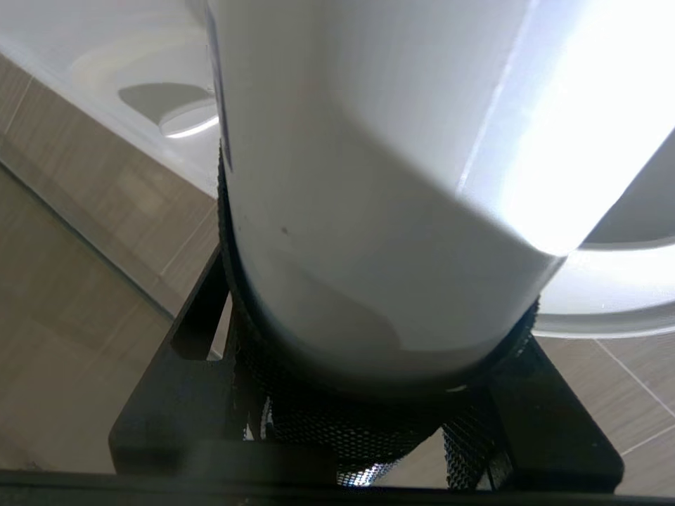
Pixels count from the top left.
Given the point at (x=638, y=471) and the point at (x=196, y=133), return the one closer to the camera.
The point at (x=196, y=133).

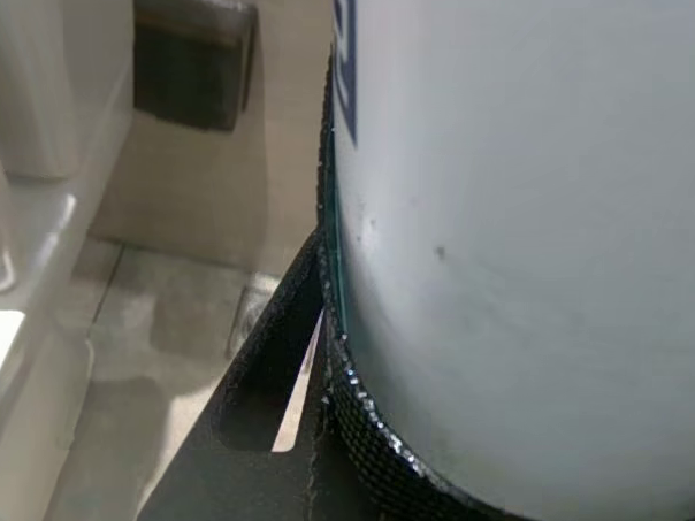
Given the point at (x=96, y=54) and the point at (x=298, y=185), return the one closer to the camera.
The point at (x=96, y=54).

